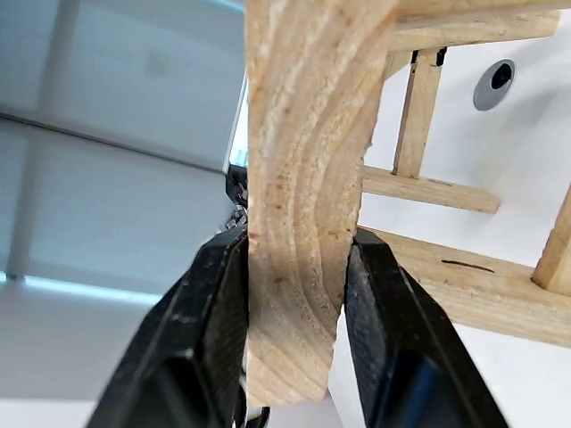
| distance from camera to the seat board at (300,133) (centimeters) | 7 |
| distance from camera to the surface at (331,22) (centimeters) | 6 |
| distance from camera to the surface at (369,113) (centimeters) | 7 |
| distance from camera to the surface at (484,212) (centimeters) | 29 |
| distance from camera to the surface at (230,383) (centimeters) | 7 |
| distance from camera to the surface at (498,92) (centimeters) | 32 |
